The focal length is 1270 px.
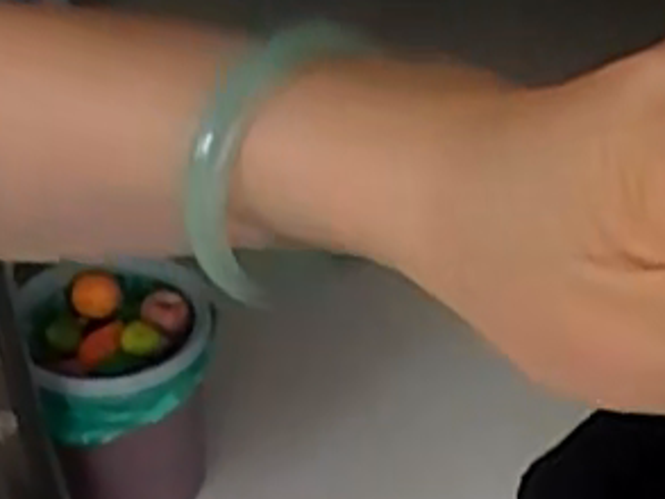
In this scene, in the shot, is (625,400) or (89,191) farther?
(89,191)

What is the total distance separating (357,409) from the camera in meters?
1.62

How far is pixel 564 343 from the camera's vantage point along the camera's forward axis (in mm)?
207

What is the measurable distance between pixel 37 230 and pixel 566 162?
185 mm

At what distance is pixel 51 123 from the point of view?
1.037 ft

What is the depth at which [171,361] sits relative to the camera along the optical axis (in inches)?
61.73

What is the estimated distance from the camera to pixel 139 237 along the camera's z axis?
326 mm

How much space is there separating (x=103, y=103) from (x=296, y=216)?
0.06m

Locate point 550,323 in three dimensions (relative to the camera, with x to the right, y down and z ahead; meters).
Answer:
(0.035, 0.012, 0.209)

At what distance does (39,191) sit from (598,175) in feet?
0.60

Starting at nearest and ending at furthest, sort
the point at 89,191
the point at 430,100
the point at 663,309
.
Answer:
the point at 663,309, the point at 430,100, the point at 89,191

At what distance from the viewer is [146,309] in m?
1.67

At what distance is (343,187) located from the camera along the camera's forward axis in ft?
0.84

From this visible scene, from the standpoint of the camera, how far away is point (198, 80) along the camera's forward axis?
0.28 metres

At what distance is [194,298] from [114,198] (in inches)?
53.21

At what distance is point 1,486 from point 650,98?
1358 mm

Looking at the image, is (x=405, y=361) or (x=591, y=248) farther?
(x=405, y=361)

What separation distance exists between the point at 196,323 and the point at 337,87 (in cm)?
136.8

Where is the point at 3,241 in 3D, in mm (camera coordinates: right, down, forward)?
(-93, -2, 356)

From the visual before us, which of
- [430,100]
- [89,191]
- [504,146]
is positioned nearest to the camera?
[504,146]

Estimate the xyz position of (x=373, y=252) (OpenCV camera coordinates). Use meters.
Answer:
(0.008, 0.001, 0.266)

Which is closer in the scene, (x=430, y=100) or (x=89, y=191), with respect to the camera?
(x=430, y=100)

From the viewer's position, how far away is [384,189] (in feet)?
0.82
